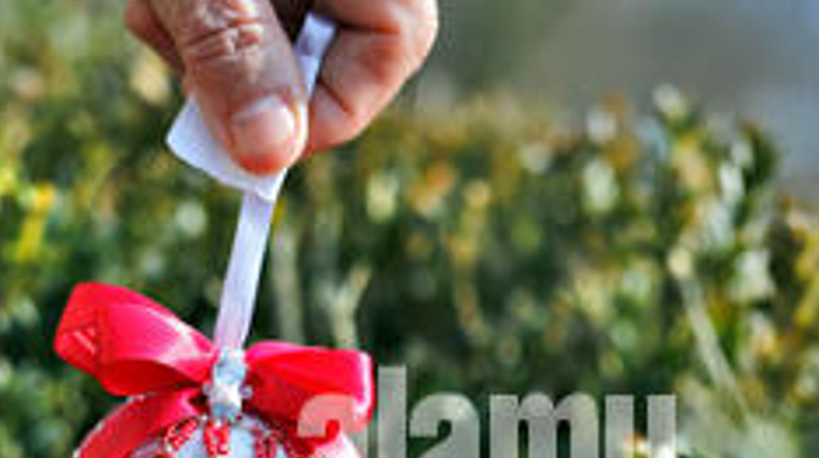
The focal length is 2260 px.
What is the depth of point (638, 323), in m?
0.541
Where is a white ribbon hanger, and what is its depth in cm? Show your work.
Position in the image: (253, 190)
Opposite edges: (222, 375), (306, 15)
Span in the image = √((306 − 222)² + (375 − 15)²) = 370 px
Actual span ≈ 6.6 cm
Depth = focal length × actual span ÷ span in the image = 2260 × 6.6 ÷ 370 = 40.3 cm
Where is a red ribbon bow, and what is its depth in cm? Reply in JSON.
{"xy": [169, 400], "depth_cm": 40.1}
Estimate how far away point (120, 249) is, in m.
0.565
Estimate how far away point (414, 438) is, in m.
0.519
